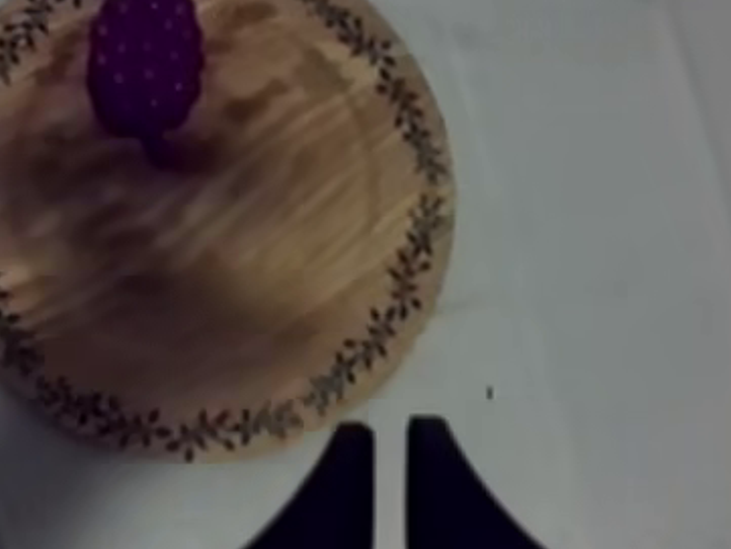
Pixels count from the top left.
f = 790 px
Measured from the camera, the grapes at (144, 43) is 38cm away.
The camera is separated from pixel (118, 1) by 39cm.
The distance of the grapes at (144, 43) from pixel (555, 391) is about 33cm.
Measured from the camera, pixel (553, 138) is 52cm away.
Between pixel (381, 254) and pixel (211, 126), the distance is 12cm.
